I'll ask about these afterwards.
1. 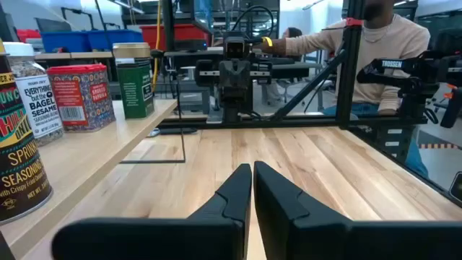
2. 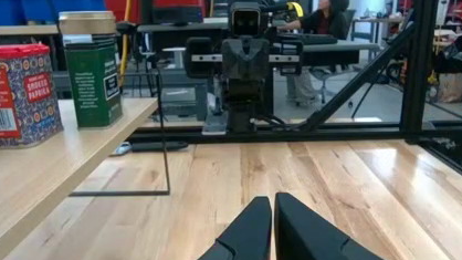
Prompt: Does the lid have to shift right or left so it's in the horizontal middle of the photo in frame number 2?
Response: right

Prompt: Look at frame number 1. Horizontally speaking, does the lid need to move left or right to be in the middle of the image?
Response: right

